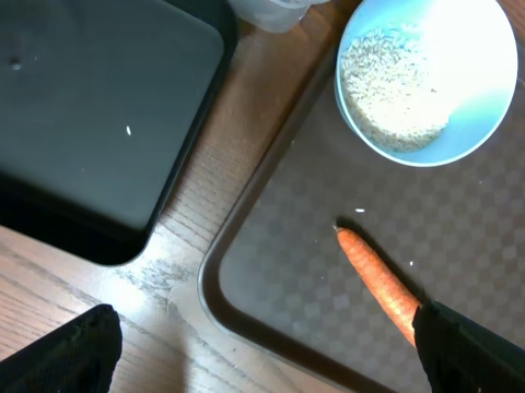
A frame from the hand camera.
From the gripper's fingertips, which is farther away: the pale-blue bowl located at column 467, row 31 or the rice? pale-blue bowl
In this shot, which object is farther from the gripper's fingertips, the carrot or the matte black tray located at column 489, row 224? matte black tray
